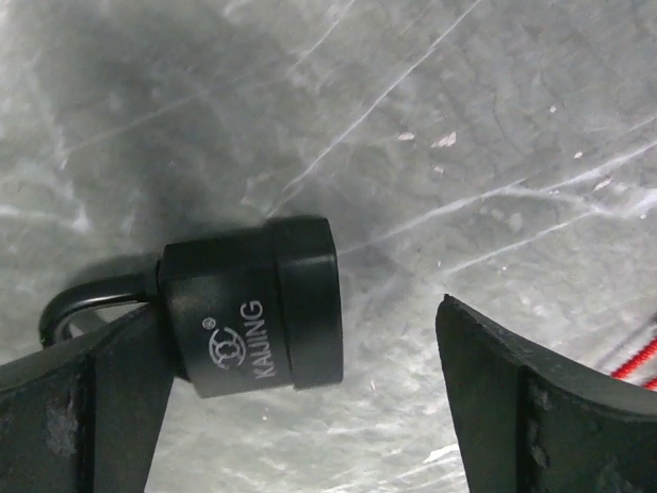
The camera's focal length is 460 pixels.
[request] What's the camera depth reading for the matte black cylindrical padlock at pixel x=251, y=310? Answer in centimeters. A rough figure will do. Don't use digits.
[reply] Thirteen centimetres
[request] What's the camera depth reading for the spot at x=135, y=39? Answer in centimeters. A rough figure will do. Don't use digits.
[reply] Ten centimetres
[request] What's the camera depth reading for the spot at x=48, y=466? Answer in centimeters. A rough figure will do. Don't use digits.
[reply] Eight centimetres
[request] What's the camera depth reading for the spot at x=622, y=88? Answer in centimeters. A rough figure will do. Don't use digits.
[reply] Fourteen centimetres
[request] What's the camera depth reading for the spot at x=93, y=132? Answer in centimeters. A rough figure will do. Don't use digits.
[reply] Eleven centimetres
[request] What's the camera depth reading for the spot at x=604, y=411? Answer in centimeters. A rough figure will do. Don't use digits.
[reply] Six centimetres
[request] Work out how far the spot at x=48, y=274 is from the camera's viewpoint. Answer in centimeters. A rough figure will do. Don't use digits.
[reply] Thirteen centimetres
